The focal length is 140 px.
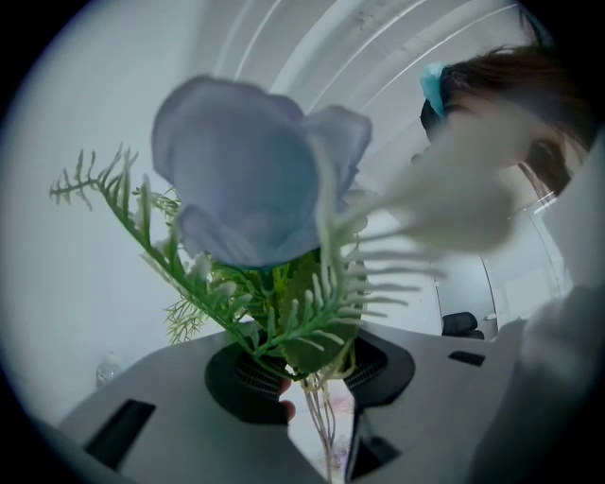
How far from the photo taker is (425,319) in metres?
1.16
